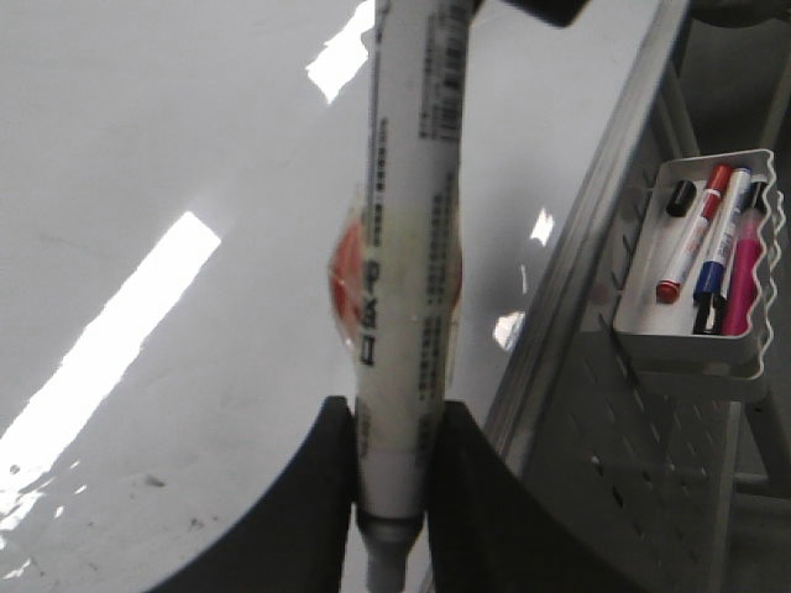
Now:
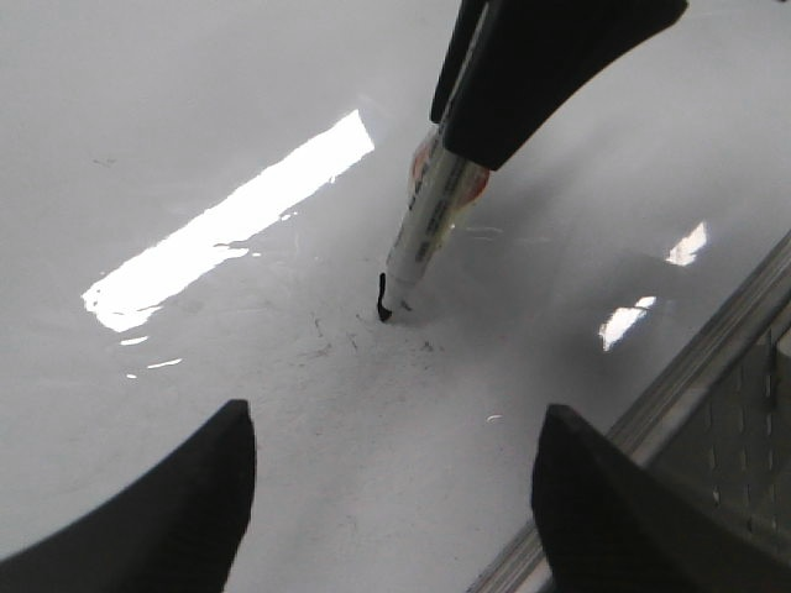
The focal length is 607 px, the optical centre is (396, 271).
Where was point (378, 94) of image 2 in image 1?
[69, 234]
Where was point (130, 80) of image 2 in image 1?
out of view
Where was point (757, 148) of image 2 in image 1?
[504, 158]
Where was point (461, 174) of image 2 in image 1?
moved
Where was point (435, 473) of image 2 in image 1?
out of view
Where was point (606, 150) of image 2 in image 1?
hidden
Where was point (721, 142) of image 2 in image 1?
[468, 164]
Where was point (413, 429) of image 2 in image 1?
out of view
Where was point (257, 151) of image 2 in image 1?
out of view
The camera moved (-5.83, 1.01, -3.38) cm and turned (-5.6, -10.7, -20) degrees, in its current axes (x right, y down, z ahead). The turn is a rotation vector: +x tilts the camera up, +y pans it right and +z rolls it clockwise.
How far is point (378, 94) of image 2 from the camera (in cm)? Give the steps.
Same point in image 1: (69, 234)
Lens distortion: small
Corrected for the turn = (69, 234) rotated by (5.6, 10.7, 20) degrees = (236, 95)
Shift in x = 236 - 378 = -142 px
Pixels from centre = 236 - 396 = -160 px
Depth = (focal length × move right - pixels from centre × move ahead) / shift = (607 × (-5.83) - (-160) × (-3.38)) / (-142) = (-3538.81 - 540.8) / (-142) = -4079.61 / (-142) = 28.7 cm
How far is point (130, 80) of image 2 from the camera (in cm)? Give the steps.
Same point in image 1: out of view, so can't triangulate
Depth ≈ 26.8 cm
